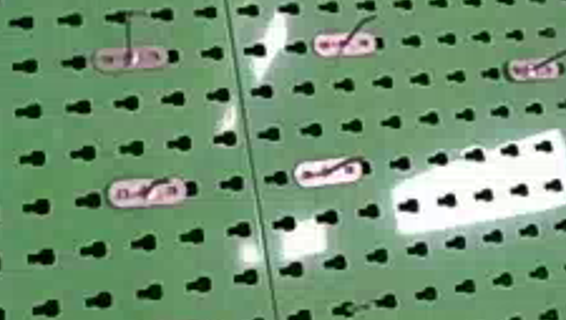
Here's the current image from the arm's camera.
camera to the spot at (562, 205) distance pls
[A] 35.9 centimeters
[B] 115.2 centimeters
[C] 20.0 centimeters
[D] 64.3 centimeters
D
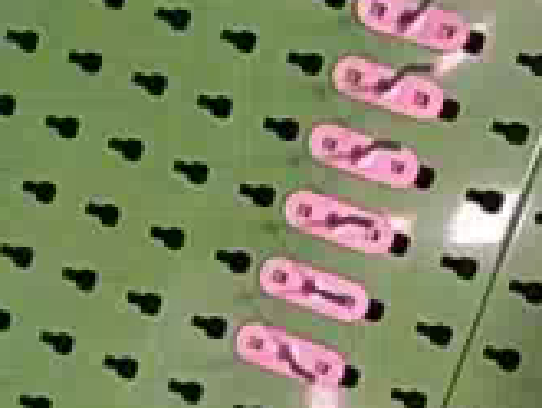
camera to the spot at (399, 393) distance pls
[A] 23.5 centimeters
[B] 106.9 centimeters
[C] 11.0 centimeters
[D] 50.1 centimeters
D
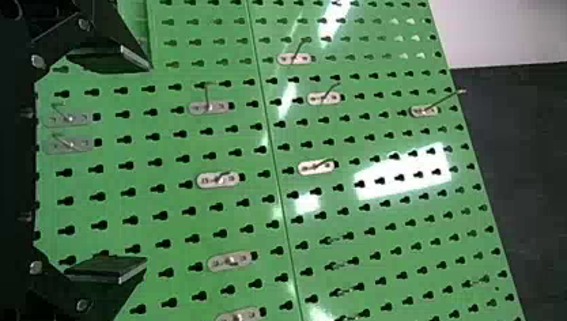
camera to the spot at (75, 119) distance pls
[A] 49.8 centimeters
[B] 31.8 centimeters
A
